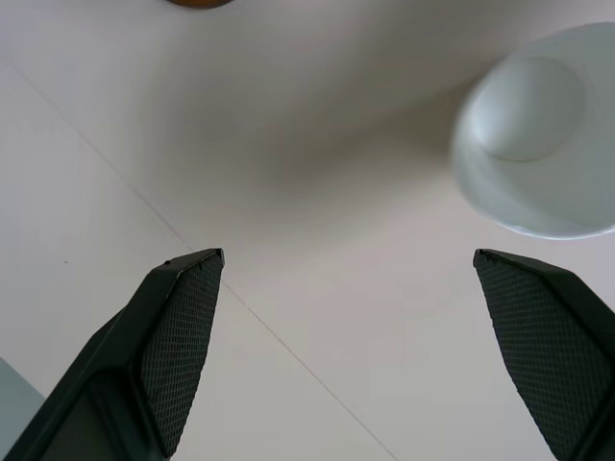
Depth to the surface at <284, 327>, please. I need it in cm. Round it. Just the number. 34
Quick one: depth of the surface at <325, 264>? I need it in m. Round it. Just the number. 0.30
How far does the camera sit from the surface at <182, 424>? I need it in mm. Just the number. 74
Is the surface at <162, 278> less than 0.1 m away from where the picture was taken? yes
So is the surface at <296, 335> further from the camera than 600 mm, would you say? no
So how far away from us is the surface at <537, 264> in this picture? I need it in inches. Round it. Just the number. 3
